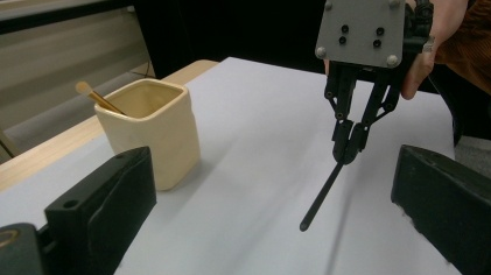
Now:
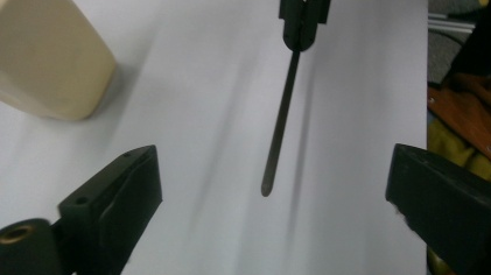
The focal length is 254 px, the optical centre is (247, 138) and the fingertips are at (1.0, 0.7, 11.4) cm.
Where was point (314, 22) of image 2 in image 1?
[355, 145]
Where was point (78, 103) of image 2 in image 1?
[169, 177]
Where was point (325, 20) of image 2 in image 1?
[364, 146]
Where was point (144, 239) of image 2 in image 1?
out of view
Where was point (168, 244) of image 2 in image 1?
out of view
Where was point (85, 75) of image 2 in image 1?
[181, 159]
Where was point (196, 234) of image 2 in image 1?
out of view
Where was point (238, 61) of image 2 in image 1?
[293, 172]
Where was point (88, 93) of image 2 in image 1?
[176, 172]
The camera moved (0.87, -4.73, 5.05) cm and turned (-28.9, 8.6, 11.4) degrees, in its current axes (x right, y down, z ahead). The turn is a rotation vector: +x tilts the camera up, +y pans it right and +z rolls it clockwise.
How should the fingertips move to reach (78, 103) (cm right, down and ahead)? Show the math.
Match in image 1: (169, 177)
Lens distortion: small
Without the rotation = (169, 177) rotated by (28.9, -8.6, -11.4) degrees = (117, 65)
Parallax in x = 117 - 78 = 39 px
Pixels from centre = 117 - 247 = -130 px
Depth = (focal length · move right - pixels from centre · move ahead) / parallax = (254 · 0.87 - (-130) · 5.05) / 39 = (220.98 - (-656.5)) / 39 = 877.48 / 39 = 22.5 cm
Right of the camera ≈ -15.1 cm
Down from the camera ≈ -3.2 cm
Offset = (right, down, depth) - fingertips = (-15.1, -3.2, 22.5) - (1.0, 0.7, 11.4) = (-16.1, -3.9, 11.1) cm
Between the fingers? no
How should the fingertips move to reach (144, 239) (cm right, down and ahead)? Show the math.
Match in image 1: out of view, so can't triangulate
Depth by eye ≈ 20.0 cm
Right of the camera = (x - centre x) · depth / focal length = (144 - 247) · 20.0 / 254 = -8.1 cm
Down from the camera = (y - centre y) · depth / focal length = (239 - 138) · 20.0 / 254 = 8.0 cm
Offset = (right, down, depth) - fingertips = (-8.1, 8.0, 20.0) - (1.0, 0.7, 11.4) = (-9.1, 7.3, 8.6) cm
Between the fingers? no
